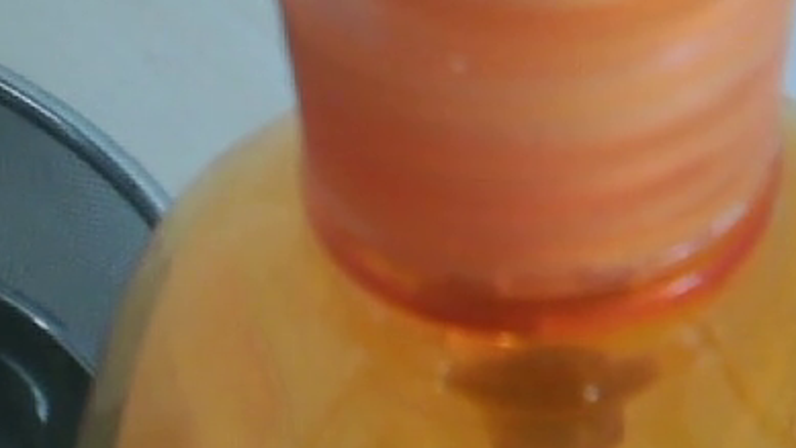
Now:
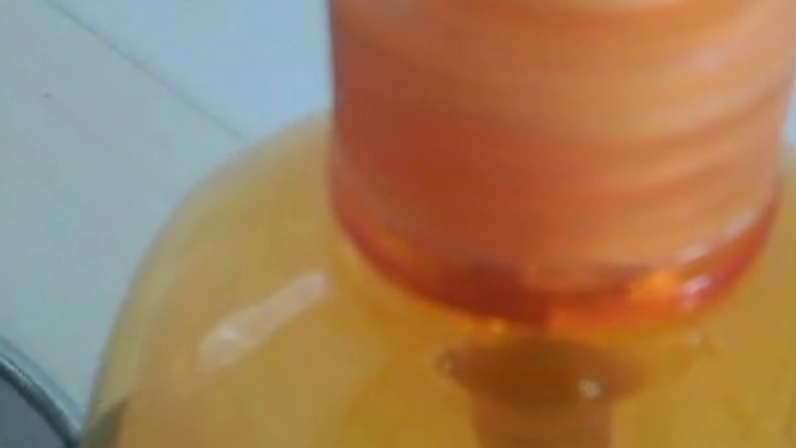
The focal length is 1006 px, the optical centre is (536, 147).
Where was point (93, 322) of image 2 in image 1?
[206, 136]
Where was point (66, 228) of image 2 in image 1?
[178, 39]
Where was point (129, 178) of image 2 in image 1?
out of view
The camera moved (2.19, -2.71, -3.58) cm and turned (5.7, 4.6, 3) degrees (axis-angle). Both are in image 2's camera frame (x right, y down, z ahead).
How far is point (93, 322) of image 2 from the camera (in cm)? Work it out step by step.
In image 1: (206, 136)
Lens distortion: small
Corrected for the turn = (206, 136) rotated by (-5.7, -4.6, -3) degrees = (115, 258)
Shift in y = 258 − 322 = -64 px
Pixels from centre = 258 − 147 = 111 px
Depth = (focal length × move down − pixels from centre × move ahead) / shift = (1006 × (-2.71) − 111 × (-3.58)) / (-64) = (-2726.26 − (-397.38)) / (-64) = -2328.88 / (-64) = 36.4 cm
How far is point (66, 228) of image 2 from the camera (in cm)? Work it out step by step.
In image 1: (178, 39)
Lens distortion: small
Corrected for the turn = (178, 39) rotated by (-5.7, -4.6, -3) degrees = (83, 159)
Shift in y = 159 − 228 = -69 px
Pixels from centre = 159 − 147 = 12 px
Depth = (focal length × move down − pixels from centre × move ahead) / shift = (1006 × (-2.71) − 12 × (-3.58)) / (-69) = (-2726.26 − (-42.96)) / (-69) = -2683.3 / (-69) = 38.9 cm
